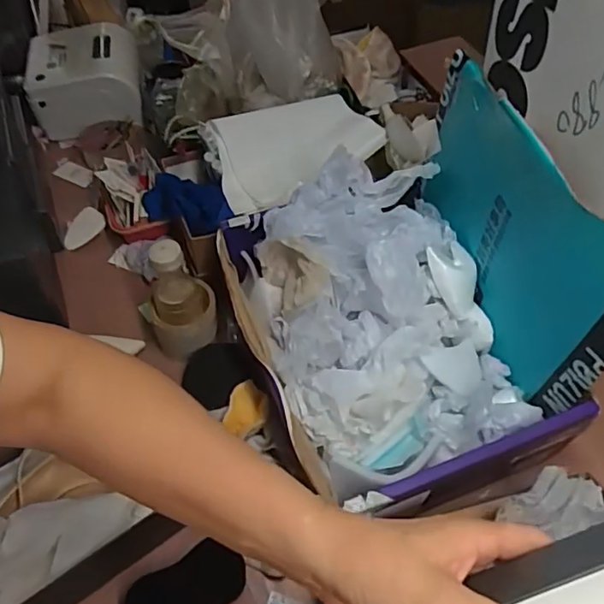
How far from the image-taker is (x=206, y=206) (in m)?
0.79

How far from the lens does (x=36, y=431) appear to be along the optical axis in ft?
1.12

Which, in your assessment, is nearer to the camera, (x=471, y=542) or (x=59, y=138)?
(x=471, y=542)

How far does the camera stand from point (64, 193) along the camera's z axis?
0.97 m

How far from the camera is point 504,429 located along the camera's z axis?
58.4cm

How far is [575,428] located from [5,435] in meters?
0.54

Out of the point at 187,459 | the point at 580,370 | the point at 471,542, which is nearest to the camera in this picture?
the point at 471,542

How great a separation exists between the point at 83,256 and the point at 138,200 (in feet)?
0.43

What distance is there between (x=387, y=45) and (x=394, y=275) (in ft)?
2.09

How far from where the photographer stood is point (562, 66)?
49.8cm

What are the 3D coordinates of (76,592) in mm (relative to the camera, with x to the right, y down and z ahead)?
(-239, 307, 598)

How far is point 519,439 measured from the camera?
567mm

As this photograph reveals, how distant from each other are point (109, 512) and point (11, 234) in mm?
430

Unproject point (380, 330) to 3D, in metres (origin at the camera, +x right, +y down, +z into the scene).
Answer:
(0.091, 0.033, 0.658)

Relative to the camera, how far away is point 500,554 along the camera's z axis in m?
0.30

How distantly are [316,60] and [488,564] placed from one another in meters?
0.79

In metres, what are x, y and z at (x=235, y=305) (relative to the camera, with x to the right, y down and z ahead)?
(-0.080, 0.005, 0.680)

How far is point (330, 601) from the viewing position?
0.985 ft

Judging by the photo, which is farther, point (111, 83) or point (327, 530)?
point (111, 83)

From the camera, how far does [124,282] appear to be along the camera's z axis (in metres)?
0.88

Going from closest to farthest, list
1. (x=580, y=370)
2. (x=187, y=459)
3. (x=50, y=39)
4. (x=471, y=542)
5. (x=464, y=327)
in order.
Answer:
(x=471, y=542)
(x=187, y=459)
(x=580, y=370)
(x=464, y=327)
(x=50, y=39)

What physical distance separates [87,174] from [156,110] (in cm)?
16.4
